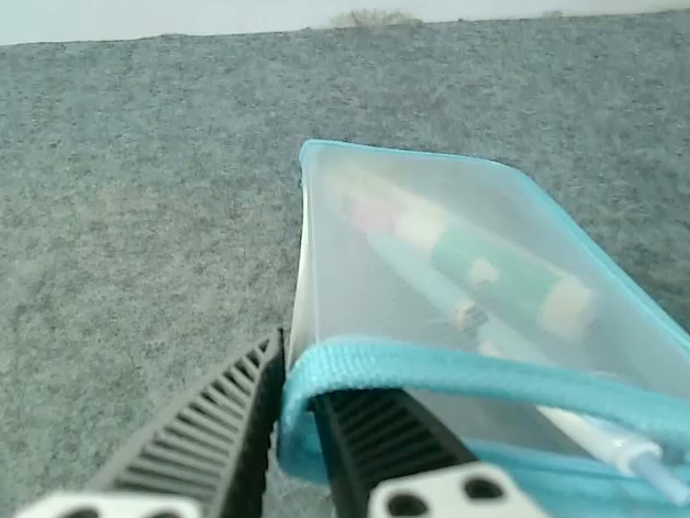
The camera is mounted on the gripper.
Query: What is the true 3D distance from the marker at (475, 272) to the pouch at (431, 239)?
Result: 2.6 cm
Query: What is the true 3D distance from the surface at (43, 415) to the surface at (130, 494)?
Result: 18.0 cm
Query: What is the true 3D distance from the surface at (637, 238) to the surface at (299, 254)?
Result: 18.7 cm
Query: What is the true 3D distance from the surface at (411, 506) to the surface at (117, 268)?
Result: 24.0 cm
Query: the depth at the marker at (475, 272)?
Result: 22.1 cm
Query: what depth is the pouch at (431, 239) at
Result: 23.2 cm
